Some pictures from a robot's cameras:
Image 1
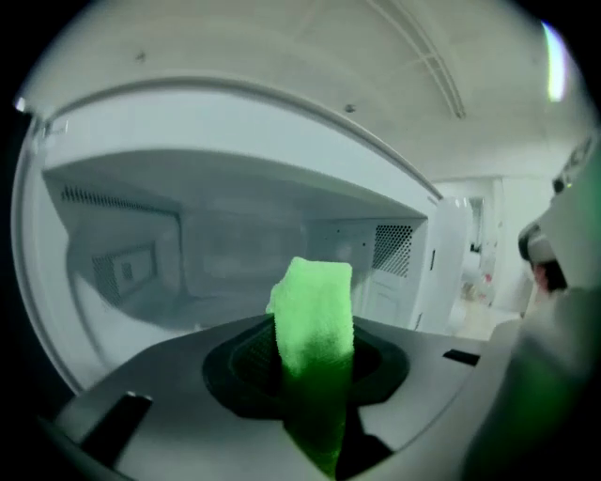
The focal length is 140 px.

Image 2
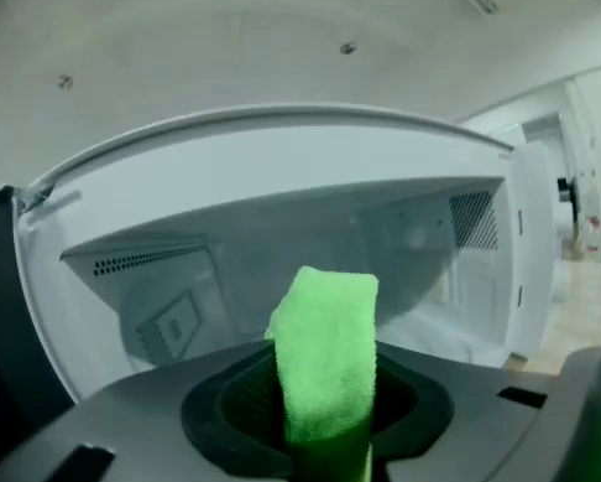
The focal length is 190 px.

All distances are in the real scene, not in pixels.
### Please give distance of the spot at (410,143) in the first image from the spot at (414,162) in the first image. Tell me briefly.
Around 46 centimeters.

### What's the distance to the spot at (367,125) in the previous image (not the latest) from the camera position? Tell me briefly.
268 centimeters from the camera.

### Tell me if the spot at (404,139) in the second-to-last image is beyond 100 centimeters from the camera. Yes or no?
yes

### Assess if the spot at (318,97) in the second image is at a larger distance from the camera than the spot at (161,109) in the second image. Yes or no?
yes

